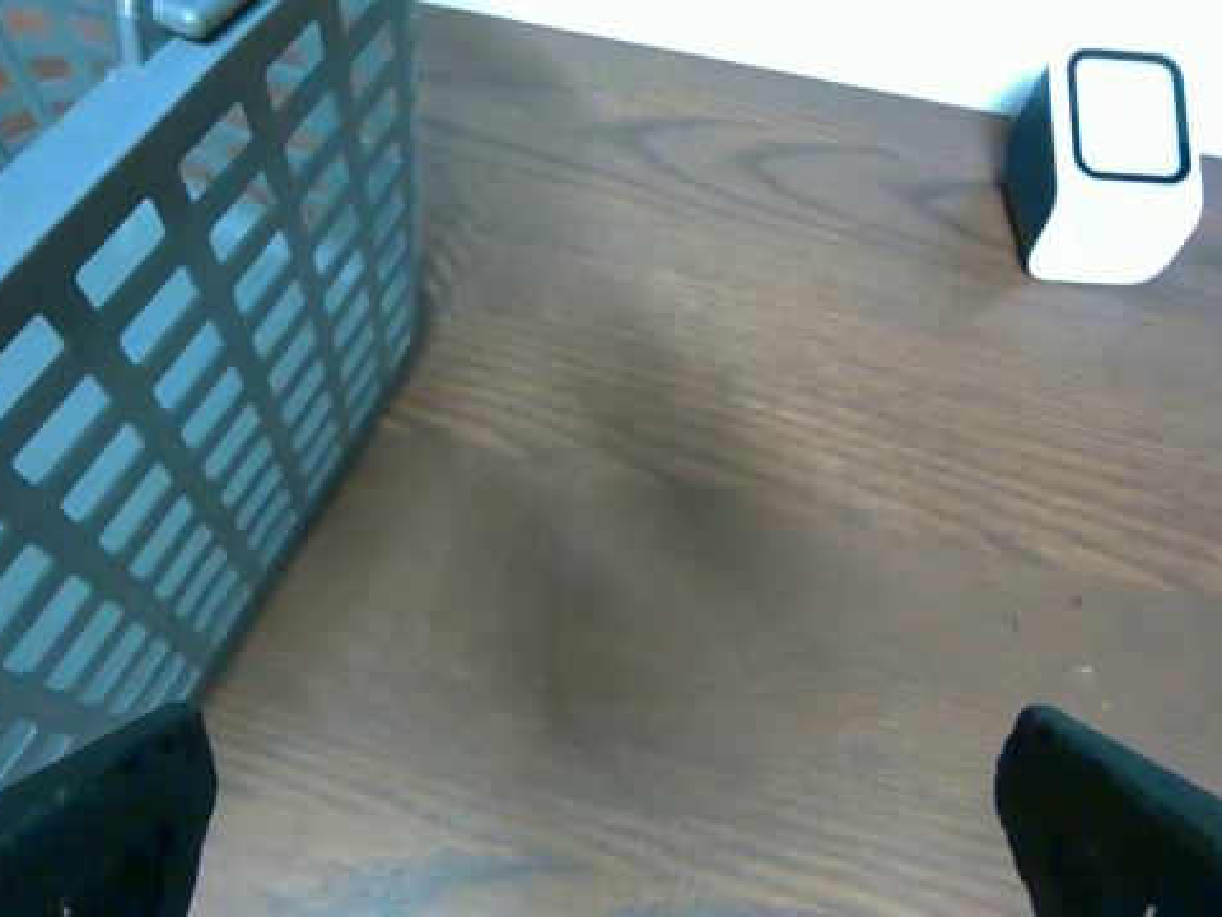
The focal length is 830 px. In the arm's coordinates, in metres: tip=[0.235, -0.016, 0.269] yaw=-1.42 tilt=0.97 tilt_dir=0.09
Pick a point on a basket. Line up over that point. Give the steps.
Basket: at (103, 385)
Going straight down, the gripper lands at: (533, 871)
Gap right in the image ≈ -0.110 m
Gap up in the image ≈ 0.092 m
Image right, in the arm's axes = (cos(yaw), sin(yaw)) = (cos(-1.42), sin(-1.42)) = (0.150, -0.989)
Image up, in the arm's axes = (-sin(yaw), cos(yaw)) = (0.989, 0.150)
Move = gap right × image right + gap up × image up = -0.110 × (0.150, -0.989) + 0.092 × (0.989, 0.150) = (0.074, 0.123) m
New position = tip + move = (0.235, -0.016) + (0.074, 0.123) = (0.309, 0.107) m
Distance to move = √(0.074² + 0.123²) = 0.144 m
Lined up already (within 0.02 m)? 0.144 ≥ 0.02, so no
